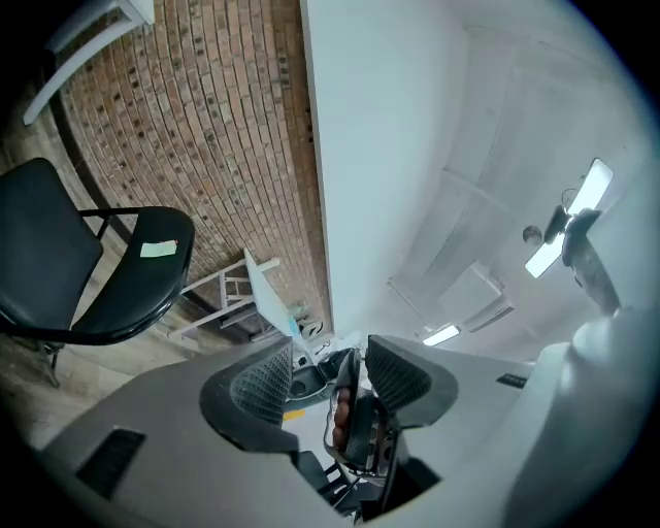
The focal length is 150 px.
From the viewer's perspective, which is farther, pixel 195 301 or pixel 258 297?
pixel 195 301

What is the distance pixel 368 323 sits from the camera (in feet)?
13.974

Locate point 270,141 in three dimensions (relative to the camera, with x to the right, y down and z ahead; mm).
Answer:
(-339, -698, 745)

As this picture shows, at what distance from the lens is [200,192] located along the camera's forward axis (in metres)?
0.713

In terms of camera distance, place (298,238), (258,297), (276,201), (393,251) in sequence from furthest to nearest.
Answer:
(393,251) > (298,238) > (276,201) > (258,297)

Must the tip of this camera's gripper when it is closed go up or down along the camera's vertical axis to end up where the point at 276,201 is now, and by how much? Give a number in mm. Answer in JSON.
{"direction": "up", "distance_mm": 477}

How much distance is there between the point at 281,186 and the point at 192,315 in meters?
1.311

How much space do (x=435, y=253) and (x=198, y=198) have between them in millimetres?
2921

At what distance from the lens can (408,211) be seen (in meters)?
1.750

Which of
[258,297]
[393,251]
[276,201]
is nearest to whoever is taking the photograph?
[258,297]

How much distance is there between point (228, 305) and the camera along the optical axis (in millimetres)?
882

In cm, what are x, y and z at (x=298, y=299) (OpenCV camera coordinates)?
(-41.0, 51.0, 204.1)

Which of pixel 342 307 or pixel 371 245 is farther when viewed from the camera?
pixel 342 307

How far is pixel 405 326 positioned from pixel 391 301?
0.704 m

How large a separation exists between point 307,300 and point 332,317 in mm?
1011

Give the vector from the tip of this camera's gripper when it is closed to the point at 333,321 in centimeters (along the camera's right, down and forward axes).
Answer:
(8.5, 118.3, 299.9)

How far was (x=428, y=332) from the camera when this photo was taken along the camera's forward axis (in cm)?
269.1

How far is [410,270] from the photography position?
2.880 m

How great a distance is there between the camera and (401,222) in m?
1.831

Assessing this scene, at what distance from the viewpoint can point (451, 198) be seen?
5.387ft

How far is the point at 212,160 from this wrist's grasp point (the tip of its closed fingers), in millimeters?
1032

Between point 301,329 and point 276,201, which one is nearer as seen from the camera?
point 276,201

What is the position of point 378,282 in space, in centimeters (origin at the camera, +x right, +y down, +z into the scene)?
(93.8, 38.5, 284.5)

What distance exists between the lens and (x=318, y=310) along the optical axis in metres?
2.632

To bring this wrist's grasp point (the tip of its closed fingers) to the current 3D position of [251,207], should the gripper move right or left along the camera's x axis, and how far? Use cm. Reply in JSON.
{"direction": "left", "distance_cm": 53.2}

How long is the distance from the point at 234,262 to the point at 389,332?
401.8 cm

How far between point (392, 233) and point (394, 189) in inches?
26.11
